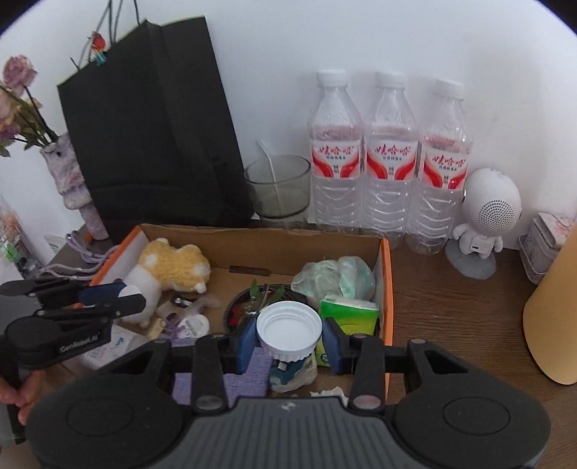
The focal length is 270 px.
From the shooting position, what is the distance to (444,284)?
292 millimetres

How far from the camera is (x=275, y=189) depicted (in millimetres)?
303

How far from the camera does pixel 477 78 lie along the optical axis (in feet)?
0.630

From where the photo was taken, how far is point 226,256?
13.15 inches

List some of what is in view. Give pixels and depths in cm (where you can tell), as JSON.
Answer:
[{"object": "brown wooden bench", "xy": [451, 296], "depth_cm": 27.9}, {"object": "crumpled pale green plastic bag", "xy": [334, 278], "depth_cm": 24.8}, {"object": "clear glass tumbler", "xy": [280, 188]}, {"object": "white ribbed plastic screw cap", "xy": [289, 330], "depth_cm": 13.2}, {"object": "black paper bag", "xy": [155, 137], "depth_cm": 24.6}, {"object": "green tissue packet", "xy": [350, 312], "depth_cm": 21.4}]

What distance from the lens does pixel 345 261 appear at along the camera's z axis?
0.854ft

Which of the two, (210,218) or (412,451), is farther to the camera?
(210,218)

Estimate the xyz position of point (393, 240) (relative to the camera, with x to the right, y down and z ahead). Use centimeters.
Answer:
(13.6, -2.6, 33.4)

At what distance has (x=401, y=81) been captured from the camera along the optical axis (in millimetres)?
213

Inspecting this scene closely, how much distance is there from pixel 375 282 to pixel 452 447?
232mm

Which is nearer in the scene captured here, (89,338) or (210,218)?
(89,338)

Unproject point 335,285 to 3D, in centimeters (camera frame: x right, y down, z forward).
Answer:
(4.2, 2.4, 24.6)

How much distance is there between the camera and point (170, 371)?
3.03 inches

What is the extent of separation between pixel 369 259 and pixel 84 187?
0.485 meters

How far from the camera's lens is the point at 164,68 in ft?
0.627

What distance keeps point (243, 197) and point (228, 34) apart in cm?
23.9

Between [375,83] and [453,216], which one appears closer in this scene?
[375,83]

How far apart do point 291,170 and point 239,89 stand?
0.432ft
